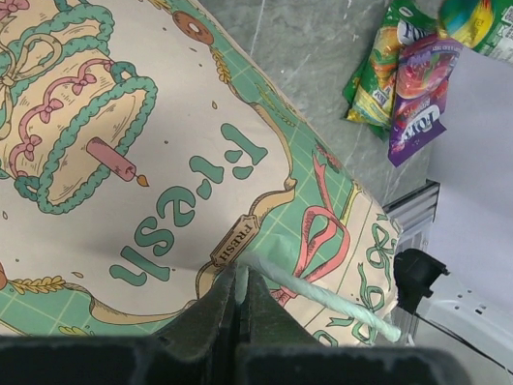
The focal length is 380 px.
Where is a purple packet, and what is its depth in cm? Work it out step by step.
Location: (428, 61)
Endpoints: (410, 156), (434, 35)
Apparent size = sqrt((434 - 410)^2 + (156 - 35)^2) = 123 px
Real size ≈ 16.2 cm
Distance = focal length * real size / apparent size = 380 * 16.2 / 123 = 50.0 cm
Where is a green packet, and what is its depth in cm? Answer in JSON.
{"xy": [370, 90], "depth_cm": 48.7}
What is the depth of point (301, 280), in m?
0.166
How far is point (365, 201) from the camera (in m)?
0.195
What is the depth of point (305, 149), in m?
0.182
